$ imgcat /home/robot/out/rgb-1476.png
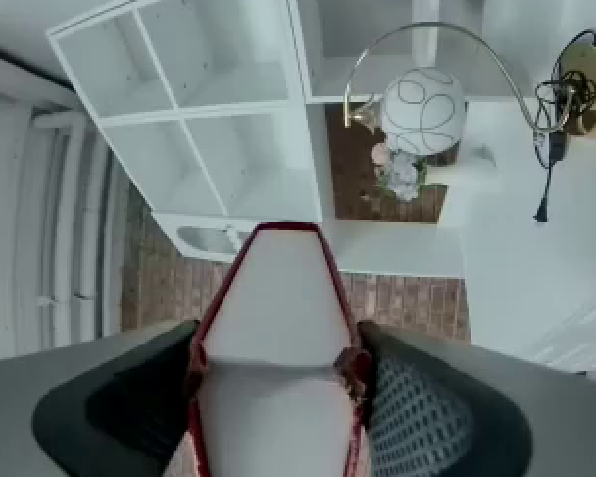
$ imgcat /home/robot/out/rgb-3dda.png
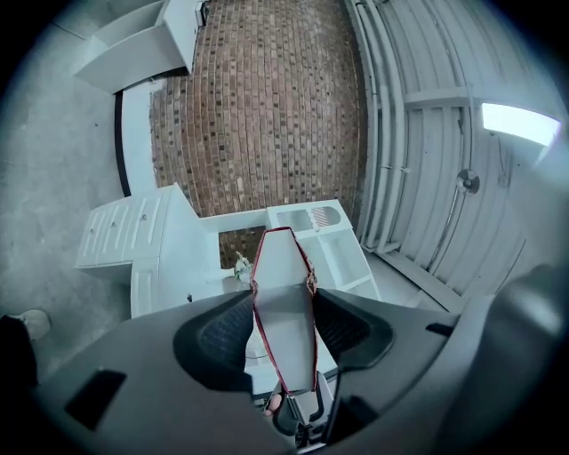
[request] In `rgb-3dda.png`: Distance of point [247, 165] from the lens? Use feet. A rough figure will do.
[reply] About 4 feet from the camera.
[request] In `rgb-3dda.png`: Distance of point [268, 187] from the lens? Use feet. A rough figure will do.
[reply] Approximately 4 feet.
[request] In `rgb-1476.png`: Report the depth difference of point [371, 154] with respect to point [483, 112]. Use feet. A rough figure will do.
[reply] by 2 feet
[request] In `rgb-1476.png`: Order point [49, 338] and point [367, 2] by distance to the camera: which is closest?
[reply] The closer one is point [367, 2].
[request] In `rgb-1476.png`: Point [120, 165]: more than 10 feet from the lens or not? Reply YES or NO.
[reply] NO.
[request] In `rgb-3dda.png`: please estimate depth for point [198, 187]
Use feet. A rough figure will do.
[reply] I'd estimate 3 feet.
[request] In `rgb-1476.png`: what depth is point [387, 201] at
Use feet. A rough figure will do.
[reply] Its depth is about 4 feet.
